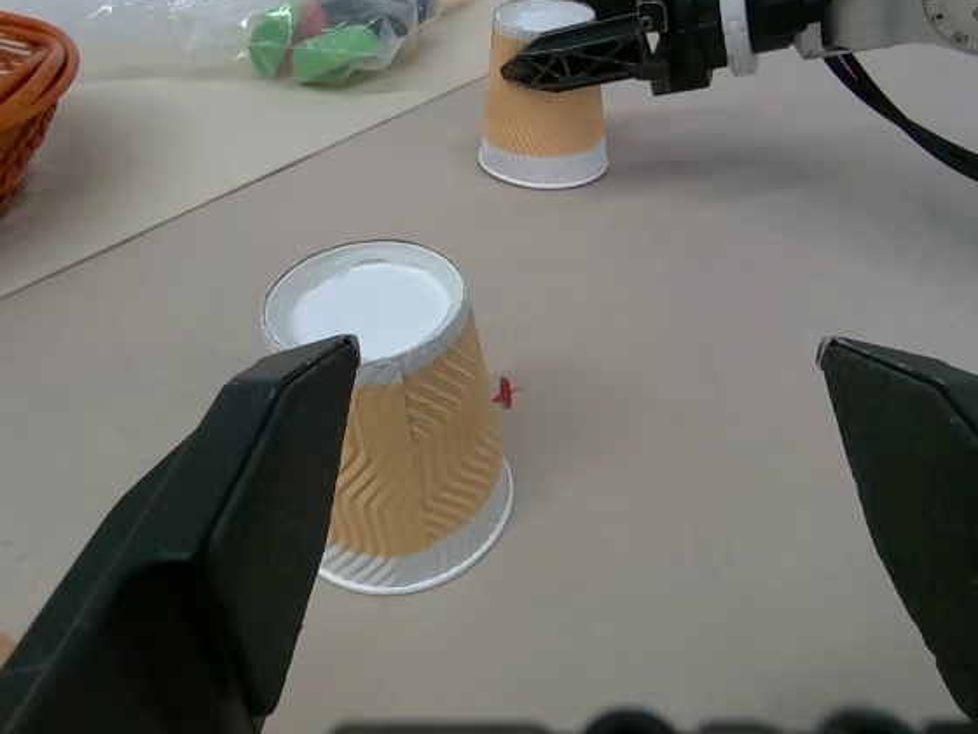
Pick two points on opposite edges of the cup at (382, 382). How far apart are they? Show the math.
Real size ≈ 10.0 cm
Opposite edges: (350, 245), (430, 585)
Size in pixels = √((430 − 350)² + (585 − 245)²) = 349 px
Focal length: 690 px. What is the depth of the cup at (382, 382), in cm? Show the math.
Distance from the camera = focal length × real size / size in pixels = 690 × 10.0 / 349 = 19.8 cm
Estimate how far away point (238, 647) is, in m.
0.064
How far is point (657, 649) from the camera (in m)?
0.184
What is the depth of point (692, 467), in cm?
23.2
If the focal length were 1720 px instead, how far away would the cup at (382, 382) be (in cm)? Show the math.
Distance from the camera = focal length × real size / size in pixels = 1720 × 10.0 / 349 = 49.3 cm
